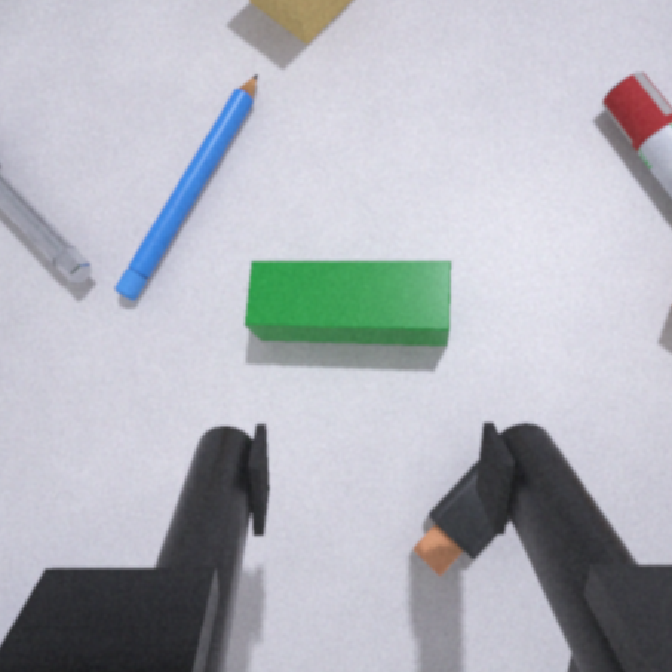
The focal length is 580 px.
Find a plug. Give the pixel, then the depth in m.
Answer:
[456,525], 0.163 m

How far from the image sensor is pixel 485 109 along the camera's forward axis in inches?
8.11

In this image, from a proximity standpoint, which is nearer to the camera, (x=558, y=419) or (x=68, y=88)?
(x=558, y=419)

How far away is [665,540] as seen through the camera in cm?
16.4

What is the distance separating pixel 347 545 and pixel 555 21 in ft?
0.638

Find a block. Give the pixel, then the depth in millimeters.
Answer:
[350, 301], 174 millimeters

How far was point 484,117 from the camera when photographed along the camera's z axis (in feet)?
0.673

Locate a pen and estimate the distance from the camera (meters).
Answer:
(186, 192), 0.207 meters

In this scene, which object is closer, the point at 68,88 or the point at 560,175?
the point at 560,175

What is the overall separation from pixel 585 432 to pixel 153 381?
5.51 inches

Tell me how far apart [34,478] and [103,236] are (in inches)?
3.57

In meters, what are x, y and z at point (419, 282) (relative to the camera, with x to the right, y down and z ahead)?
(0.024, -0.016, 0.172)

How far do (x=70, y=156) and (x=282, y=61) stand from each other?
92 mm

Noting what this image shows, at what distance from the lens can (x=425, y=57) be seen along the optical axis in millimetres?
215

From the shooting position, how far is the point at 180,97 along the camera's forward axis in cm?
22.7

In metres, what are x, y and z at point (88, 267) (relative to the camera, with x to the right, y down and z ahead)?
(-0.088, -0.024, 0.202)

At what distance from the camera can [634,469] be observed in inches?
6.68

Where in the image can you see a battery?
[668, 149]

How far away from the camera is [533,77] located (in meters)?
0.206

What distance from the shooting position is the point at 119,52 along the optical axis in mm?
238
